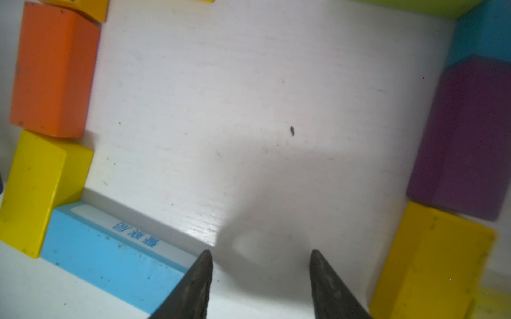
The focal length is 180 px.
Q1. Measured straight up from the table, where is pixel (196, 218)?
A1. 0 millimeters

